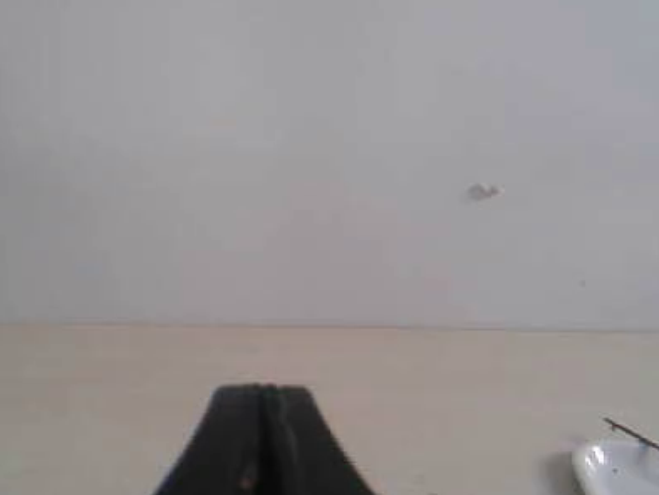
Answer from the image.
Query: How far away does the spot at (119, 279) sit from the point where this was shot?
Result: ~696 millimeters
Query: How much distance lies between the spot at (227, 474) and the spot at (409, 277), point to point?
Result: ~623 millimeters
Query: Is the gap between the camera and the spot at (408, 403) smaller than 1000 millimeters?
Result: yes
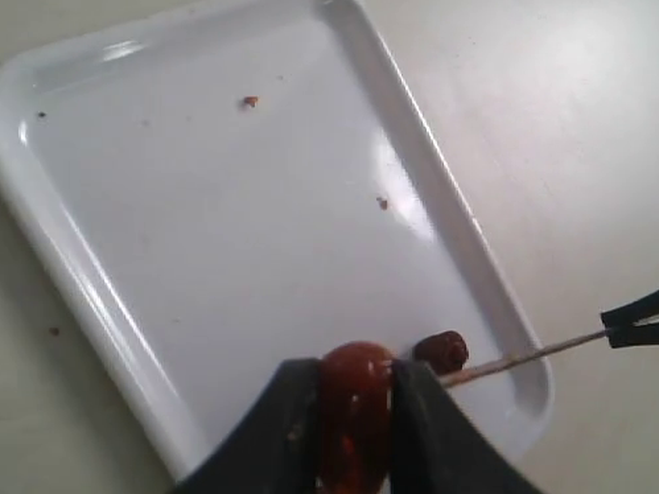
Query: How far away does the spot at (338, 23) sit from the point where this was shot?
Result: ~322 millimeters
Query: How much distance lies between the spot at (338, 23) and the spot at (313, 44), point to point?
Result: ~20 millimeters
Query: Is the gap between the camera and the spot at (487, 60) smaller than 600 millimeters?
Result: yes
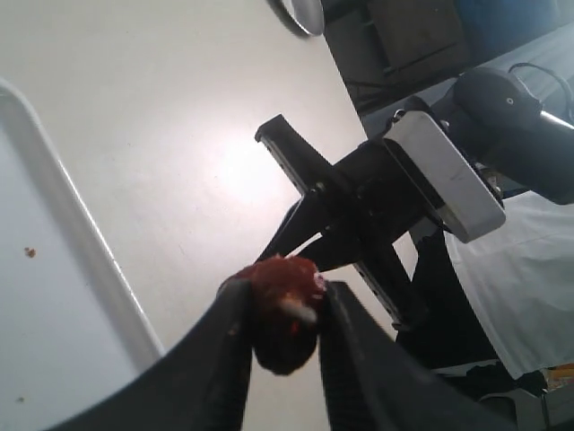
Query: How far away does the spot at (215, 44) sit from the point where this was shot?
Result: ~516 millimeters
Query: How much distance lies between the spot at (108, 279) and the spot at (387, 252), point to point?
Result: ~189 millimeters
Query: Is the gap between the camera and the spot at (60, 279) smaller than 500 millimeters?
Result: yes
